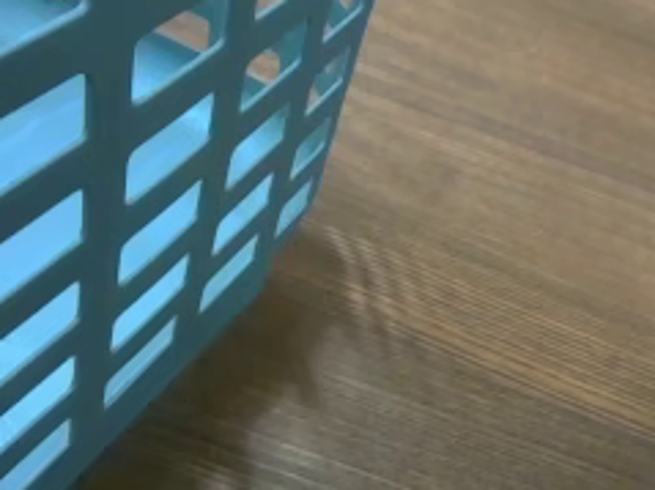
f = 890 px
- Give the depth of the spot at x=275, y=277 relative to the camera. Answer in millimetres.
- 319 millimetres
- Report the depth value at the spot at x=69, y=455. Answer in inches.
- 8.7 inches
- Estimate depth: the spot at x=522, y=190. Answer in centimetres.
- 37.4 centimetres
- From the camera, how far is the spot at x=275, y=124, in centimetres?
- 25.6 centimetres
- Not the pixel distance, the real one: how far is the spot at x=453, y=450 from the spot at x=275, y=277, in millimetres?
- 88 millimetres
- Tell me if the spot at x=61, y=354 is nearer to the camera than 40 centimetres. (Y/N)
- Y
